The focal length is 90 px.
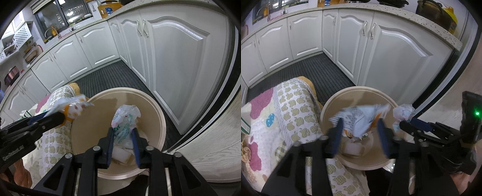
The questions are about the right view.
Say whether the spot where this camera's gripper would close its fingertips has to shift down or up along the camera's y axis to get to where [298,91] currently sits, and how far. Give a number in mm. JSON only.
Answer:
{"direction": "up", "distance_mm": 51}

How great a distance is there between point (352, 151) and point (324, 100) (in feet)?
1.82

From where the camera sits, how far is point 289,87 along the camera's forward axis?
0.20 meters

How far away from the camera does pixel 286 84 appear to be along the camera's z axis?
199 mm

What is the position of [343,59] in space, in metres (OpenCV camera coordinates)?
(-0.174, -0.391, 0.856)

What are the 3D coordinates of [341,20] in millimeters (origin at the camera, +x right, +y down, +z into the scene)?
(-164, -680, 579)

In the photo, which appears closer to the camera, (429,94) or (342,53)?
(429,94)

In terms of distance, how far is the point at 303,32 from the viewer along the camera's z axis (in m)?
0.79

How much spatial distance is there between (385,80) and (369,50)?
22.6cm

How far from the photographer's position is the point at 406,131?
5.95 inches

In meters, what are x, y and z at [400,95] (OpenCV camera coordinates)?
(0.239, -0.017, 0.519)

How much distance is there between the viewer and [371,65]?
1.966ft

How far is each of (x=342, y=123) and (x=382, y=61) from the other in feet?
1.62

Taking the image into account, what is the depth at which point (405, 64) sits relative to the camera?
0.40 meters

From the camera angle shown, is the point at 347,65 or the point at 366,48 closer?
the point at 366,48

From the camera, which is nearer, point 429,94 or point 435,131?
point 435,131

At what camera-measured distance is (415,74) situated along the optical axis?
383 mm

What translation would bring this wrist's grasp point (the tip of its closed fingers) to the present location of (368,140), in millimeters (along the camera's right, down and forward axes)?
(42, 187, 323)

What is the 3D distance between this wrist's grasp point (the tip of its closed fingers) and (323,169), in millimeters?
90

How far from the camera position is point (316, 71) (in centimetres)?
99.9

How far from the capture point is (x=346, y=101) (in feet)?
1.09

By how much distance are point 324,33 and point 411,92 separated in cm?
120.1

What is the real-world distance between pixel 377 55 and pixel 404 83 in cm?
23.0

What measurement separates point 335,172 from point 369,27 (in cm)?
65.1

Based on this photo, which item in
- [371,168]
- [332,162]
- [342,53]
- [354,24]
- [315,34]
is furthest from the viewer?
[315,34]

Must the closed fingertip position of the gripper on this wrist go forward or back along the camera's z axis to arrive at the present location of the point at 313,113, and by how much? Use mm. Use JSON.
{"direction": "forward", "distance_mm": 52}

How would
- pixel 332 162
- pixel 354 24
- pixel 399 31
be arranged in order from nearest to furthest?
pixel 332 162
pixel 399 31
pixel 354 24
